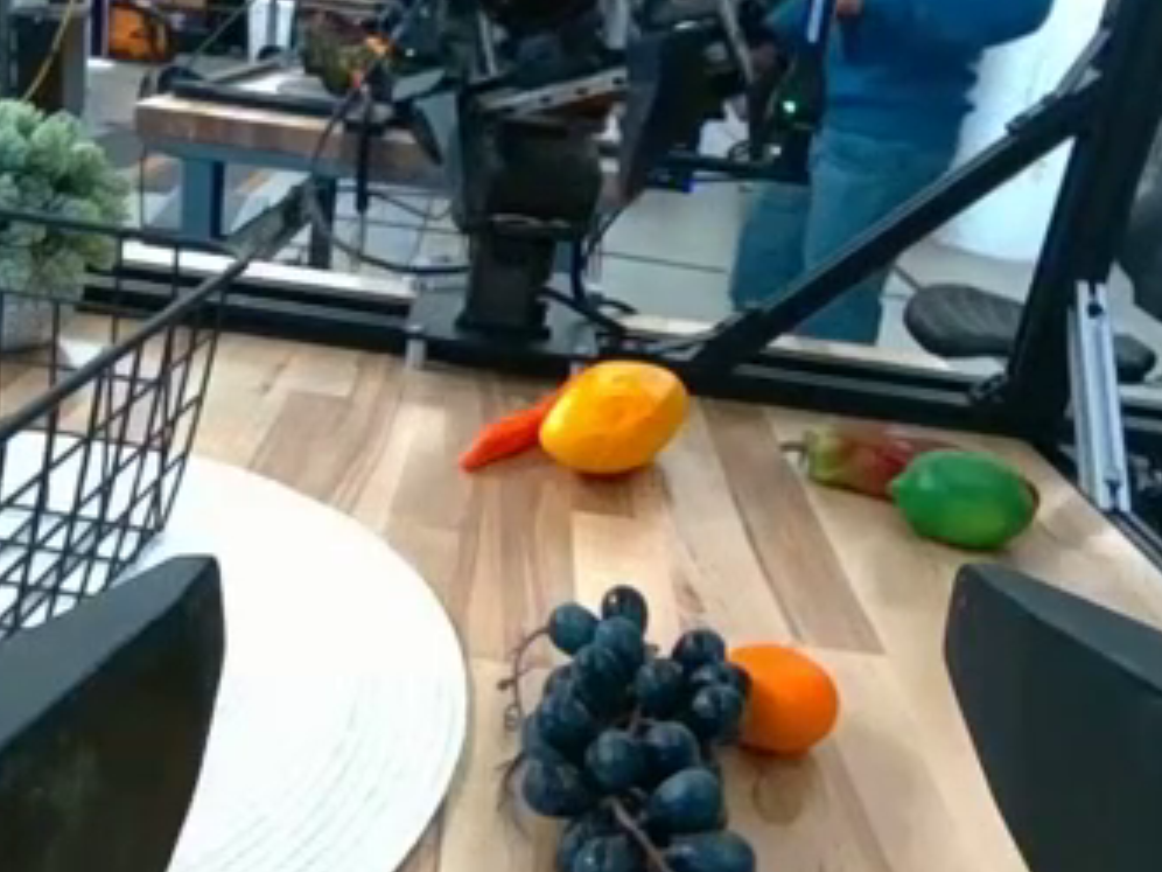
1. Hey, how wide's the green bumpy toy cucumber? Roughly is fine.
5 centimetres
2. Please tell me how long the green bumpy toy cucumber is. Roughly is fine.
7 centimetres
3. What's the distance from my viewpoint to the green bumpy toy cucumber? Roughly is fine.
58 centimetres
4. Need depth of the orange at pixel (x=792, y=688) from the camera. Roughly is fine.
40 centimetres
